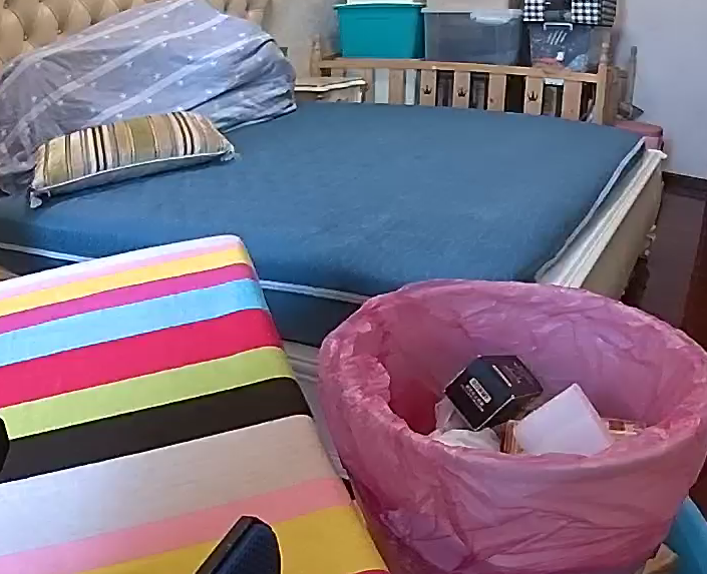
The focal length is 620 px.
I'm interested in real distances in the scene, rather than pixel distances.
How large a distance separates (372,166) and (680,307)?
1386 millimetres

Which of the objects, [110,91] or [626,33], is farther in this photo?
[626,33]

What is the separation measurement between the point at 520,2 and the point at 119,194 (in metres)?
2.52

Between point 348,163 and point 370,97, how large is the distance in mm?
2316

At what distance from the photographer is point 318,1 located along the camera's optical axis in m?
3.55

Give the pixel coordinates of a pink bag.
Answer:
(521,451)

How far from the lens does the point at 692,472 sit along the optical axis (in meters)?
0.29

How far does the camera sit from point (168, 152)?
1549 millimetres

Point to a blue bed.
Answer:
(334, 188)

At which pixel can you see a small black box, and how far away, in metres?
(494, 387), 0.418 metres

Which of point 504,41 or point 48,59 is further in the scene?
point 504,41

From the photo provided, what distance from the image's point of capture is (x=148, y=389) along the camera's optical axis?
0.41 meters

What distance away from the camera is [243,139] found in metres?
1.93

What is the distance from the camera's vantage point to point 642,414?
1.336 ft

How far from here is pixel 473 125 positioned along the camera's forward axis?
1.99 metres

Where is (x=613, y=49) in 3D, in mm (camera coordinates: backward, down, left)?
(-3603, -1608, -1594)

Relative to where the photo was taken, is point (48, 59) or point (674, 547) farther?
point (48, 59)

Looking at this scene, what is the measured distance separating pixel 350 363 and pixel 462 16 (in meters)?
3.28

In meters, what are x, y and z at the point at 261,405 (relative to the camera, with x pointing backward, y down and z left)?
(-0.384, 0.072, 0.060)

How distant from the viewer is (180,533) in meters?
0.29

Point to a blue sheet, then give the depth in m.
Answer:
(690, 572), 0.440 m
